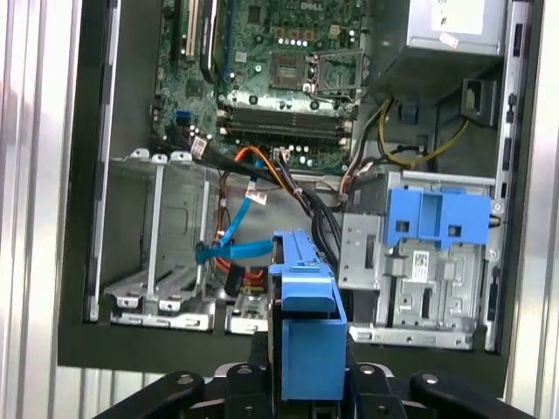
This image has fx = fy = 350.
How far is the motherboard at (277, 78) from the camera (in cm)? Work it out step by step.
Real size ≈ 24.6 cm
Edge pixels: (158, 66), (361, 88)
Apparent size = √((361 - 158)² + (88 - 66)²) = 204 px
Distance from the camera = focal length × real size / apparent size = 350 × 24.6 / 204 = 42.2 cm
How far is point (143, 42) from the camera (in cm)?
35.6
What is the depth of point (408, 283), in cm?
28.3
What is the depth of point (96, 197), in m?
0.270
